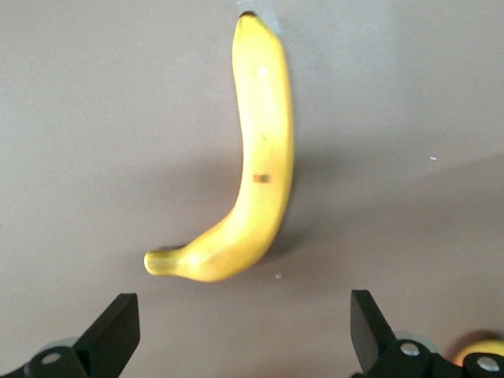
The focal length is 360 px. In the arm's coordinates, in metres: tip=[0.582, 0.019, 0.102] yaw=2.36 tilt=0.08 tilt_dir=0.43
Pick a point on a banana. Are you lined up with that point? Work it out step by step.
Banana: at (226, 250)
Spot straight below the gripper: (256, 239)
Error right in the image ≈ -0.021 m
Error up in the image ≈ -0.008 m
Image right, in the arm's axes = (cos(yaw), sin(yaw)) = (cos(2.36), sin(2.36)) = (-0.710, 0.704)
Image up, in the arm's axes = (-sin(yaw), cos(yaw)) = (-0.704, -0.710)
Move = error right * image right + error up * image up = -0.021 * (-0.710, 0.704) + (-0.008) * (-0.704, -0.710) = (0.021, -0.009) m
Target = tip + move = (0.582, 0.019) + (0.021, -0.009) = (0.603, 0.010) m
Distance to move = sqrt(0.021^2 + (-0.009)^2) = 0.023 m
Lined up (within 0.02 m)? 0.023 >= 0.02, so no
